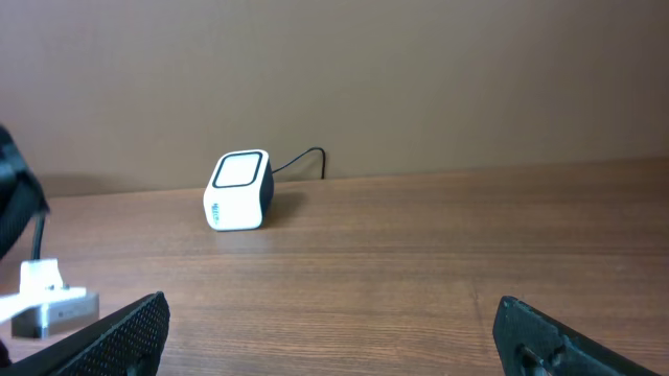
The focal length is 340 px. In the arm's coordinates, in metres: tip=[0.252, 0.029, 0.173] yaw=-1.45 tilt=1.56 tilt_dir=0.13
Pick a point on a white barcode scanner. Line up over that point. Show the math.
White barcode scanner: pixel (240, 188)
Where the gripper would land: below the picture
Offset right in the picture: about -0.155 m
Offset up in the picture: about 0.381 m
Picture right, in the arm's axes = (cos(yaw), sin(yaw)) = (cos(-1.45), sin(-1.45)) = (0.121, -0.993)
Picture up, in the arm's axes = (-sin(yaw), cos(yaw)) = (0.993, 0.121)
Move = offset right * picture right + offset up * picture up = -0.155 * (0.121, -0.993) + 0.381 * (0.993, 0.121) = (0.360, 0.200) m
Target = tip + move = (0.252, 0.029) + (0.360, 0.200) = (0.612, 0.229) m
Length of the move = sqrt(0.360^2 + 0.200^2) = 0.412 m
Lined up before moving (within 0.02 m)? 0.412 >= 0.02, so no
